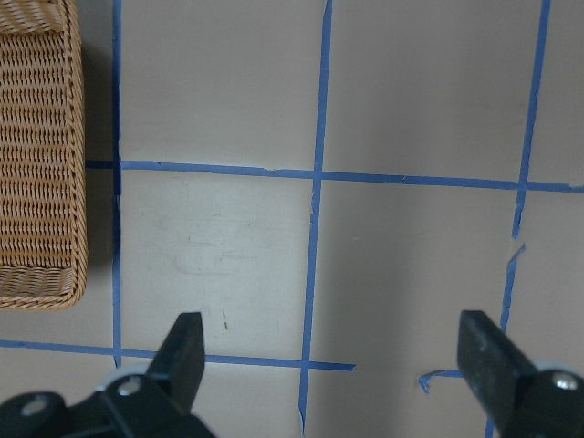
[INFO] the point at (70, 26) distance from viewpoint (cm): 41.6
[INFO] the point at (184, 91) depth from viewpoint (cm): 48.8
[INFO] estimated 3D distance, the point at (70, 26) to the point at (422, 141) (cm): 38.6
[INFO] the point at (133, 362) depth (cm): 53.8
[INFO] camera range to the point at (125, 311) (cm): 52.8
